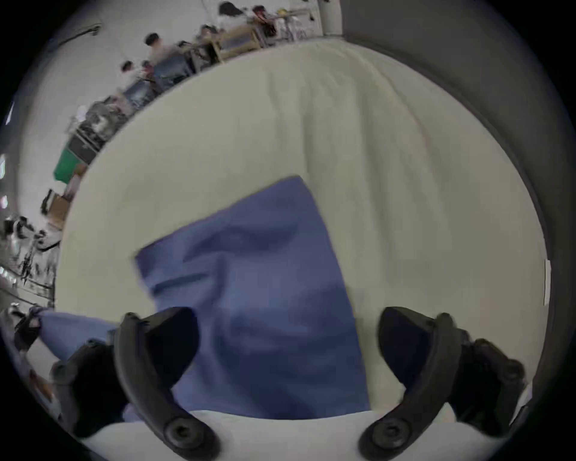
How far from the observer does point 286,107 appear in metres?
0.19

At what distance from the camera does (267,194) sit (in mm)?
140

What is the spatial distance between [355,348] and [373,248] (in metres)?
0.07

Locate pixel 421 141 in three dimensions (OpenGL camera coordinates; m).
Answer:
(0.150, 0.100, -0.135)

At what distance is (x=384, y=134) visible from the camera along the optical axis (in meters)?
0.15

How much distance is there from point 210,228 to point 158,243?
0.07 m

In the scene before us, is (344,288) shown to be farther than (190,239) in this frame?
No

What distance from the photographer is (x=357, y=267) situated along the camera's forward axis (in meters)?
0.11

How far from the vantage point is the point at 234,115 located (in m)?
0.21

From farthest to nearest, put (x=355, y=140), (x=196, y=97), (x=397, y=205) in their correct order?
(x=196, y=97)
(x=355, y=140)
(x=397, y=205)

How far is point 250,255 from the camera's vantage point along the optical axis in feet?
0.43

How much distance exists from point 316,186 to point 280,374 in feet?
0.48

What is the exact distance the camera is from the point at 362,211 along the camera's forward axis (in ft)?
0.40

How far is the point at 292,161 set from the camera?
152 mm

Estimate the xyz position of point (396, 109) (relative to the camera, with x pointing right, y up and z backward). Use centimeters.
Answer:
(14.3, 15.9, -15.7)

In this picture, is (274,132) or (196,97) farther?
(196,97)

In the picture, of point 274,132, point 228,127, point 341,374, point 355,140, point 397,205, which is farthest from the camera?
point 228,127

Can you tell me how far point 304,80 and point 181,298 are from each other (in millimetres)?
356

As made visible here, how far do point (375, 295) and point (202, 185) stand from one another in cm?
18.9

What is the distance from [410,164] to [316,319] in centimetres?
15.9

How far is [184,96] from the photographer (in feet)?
1.14

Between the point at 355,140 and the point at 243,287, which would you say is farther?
the point at 355,140

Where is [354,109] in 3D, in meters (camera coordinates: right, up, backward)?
(0.082, 0.150, -0.166)
